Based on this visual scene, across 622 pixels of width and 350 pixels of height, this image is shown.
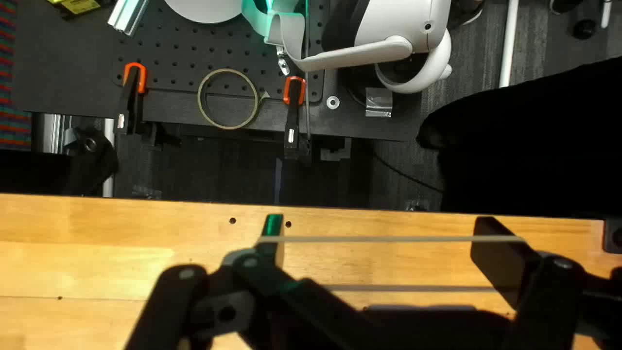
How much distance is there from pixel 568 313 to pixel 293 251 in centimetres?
43.9

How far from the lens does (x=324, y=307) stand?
87 mm

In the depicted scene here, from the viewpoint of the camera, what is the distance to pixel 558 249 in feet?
1.712

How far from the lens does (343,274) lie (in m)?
0.514

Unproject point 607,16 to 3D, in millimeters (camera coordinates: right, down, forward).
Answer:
(1102, -603, 1340)

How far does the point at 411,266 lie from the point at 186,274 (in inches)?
18.09

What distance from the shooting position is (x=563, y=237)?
0.522 m

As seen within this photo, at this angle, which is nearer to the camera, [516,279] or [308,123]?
[516,279]

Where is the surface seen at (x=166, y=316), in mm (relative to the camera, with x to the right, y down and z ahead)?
(-37, 35, 90)

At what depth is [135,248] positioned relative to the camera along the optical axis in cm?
50.1

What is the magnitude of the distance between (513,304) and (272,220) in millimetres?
96

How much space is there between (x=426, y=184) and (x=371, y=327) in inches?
51.58

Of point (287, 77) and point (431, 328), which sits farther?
point (287, 77)

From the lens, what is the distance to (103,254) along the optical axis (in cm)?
50.0

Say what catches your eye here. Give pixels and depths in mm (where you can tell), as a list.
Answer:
- black pegboard bench [174, 79]: 568 mm
- white headset [399, 22]
- tape roll [201, 99]: 561 mm
- pale rubber band [379, 239]

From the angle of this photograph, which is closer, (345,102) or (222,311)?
(222,311)

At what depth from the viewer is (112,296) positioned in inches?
19.79

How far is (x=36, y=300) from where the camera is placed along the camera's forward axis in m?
0.499
